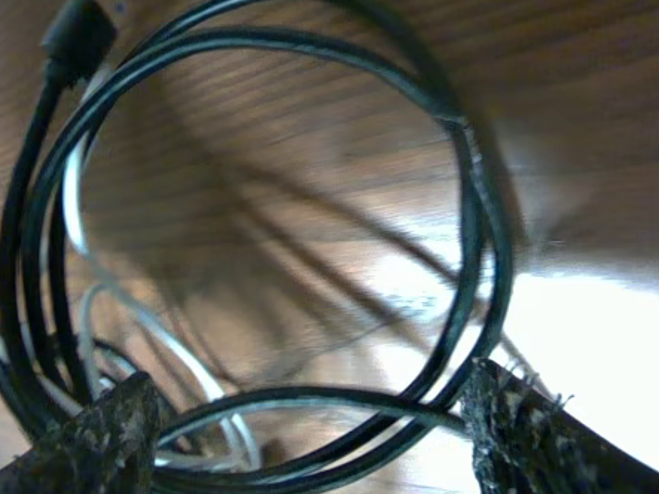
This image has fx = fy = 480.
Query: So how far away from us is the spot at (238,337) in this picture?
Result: about 17.0 cm
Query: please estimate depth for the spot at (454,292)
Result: about 12.7 cm
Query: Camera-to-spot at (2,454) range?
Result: about 32.4 cm
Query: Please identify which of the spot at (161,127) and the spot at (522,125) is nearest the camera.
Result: the spot at (522,125)
